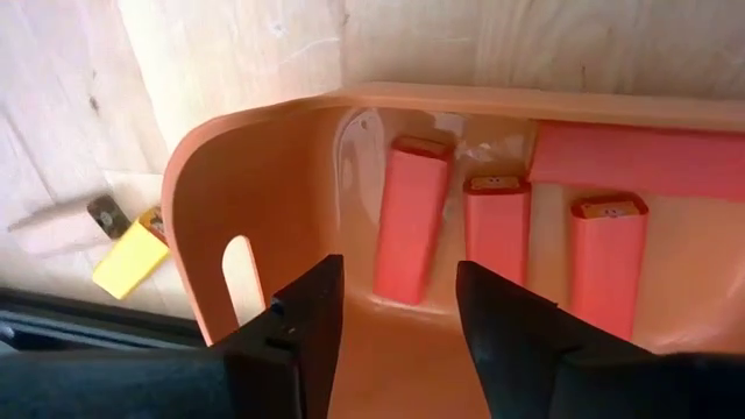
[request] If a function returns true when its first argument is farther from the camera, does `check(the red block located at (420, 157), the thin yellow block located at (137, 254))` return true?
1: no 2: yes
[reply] 1
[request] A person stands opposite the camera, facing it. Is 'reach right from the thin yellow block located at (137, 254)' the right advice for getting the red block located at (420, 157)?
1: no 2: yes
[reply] 1
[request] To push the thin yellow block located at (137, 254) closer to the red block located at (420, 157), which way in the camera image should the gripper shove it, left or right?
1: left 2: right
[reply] 2
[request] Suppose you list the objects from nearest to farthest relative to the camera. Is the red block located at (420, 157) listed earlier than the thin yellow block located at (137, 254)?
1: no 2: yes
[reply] 2
